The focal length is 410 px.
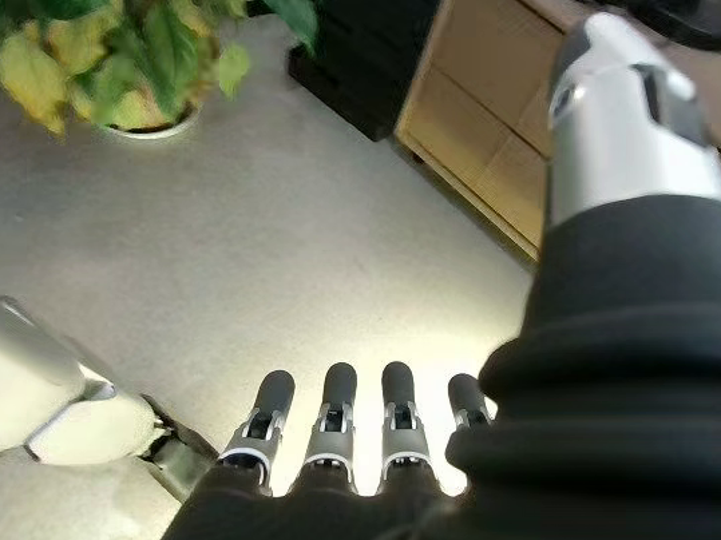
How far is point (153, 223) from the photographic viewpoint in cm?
62.9

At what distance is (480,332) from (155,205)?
1.785ft

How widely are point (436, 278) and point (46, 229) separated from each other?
0.59 meters

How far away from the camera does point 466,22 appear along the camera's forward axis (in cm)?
55.2

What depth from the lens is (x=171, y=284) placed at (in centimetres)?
59.1

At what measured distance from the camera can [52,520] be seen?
0.45 metres

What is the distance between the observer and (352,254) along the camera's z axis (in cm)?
66.3

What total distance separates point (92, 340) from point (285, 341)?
0.24 metres

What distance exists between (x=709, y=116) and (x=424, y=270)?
15.25 inches

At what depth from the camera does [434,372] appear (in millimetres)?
596

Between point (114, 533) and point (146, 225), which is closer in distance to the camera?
point (114, 533)

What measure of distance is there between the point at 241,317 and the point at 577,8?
57.3 cm

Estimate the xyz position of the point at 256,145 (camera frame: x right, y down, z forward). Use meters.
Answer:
(-0.185, -0.223, 0.732)

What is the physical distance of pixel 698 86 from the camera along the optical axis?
465 millimetres

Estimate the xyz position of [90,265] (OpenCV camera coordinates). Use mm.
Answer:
(-381, -7, 581)

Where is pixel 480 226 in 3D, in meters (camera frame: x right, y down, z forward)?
(0.213, -0.077, 0.723)

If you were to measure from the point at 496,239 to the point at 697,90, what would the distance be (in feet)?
1.06

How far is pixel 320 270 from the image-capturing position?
0.64 metres

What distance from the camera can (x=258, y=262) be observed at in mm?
629

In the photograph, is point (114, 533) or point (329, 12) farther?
point (329, 12)
